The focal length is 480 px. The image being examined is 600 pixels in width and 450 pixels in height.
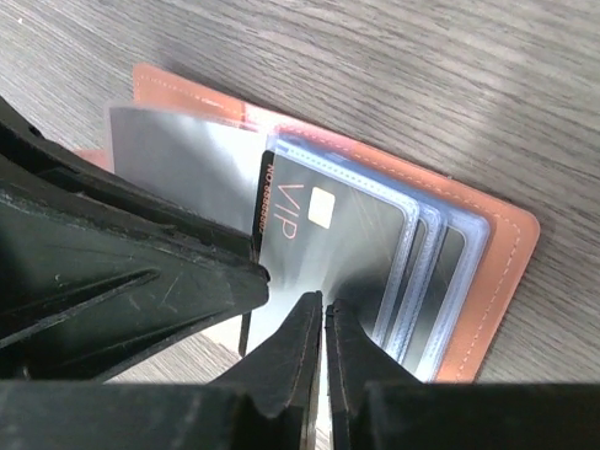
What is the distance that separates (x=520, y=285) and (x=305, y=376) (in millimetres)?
71

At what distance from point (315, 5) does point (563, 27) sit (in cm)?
6.9

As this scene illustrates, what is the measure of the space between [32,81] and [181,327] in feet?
0.619

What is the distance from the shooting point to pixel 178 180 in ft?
0.652

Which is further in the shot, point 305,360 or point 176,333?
point 176,333

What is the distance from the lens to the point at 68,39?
232 mm

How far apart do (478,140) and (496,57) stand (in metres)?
0.020

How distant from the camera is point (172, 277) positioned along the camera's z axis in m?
0.144

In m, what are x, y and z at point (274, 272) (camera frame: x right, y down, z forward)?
(-0.009, 0.017, 0.170)

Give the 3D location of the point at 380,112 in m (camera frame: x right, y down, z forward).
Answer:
(0.023, -0.032, 0.138)

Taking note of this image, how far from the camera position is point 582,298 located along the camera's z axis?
115 mm

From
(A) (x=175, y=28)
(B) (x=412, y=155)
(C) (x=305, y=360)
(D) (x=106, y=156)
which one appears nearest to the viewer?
(C) (x=305, y=360)

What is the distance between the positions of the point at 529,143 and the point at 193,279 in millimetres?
101

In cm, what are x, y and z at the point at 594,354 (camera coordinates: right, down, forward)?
(7.5, 3.3, 11.6)

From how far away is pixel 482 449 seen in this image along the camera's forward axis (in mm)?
30

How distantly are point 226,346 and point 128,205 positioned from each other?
0.088 metres

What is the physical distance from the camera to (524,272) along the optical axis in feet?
0.403

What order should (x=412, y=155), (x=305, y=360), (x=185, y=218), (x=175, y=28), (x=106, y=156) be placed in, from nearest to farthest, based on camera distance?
(x=305, y=360) < (x=412, y=155) < (x=185, y=218) < (x=175, y=28) < (x=106, y=156)

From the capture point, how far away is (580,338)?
0.386ft

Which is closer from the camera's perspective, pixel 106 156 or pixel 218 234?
pixel 218 234

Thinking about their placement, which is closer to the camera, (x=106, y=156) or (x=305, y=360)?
(x=305, y=360)

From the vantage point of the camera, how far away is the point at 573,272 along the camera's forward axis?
4.53 inches

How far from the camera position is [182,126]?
18.8cm
